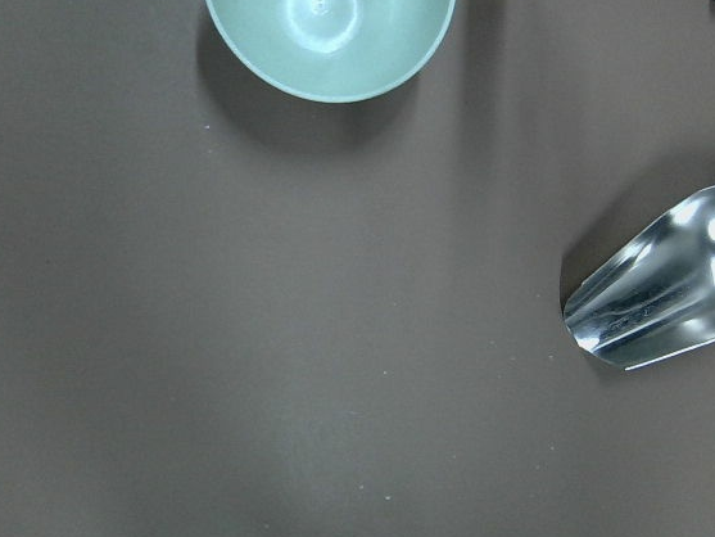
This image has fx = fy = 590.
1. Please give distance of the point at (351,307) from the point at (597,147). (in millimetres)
roughly 196 mm
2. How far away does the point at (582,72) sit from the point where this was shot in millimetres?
roughly 388 mm
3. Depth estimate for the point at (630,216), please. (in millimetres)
roughly 402 mm
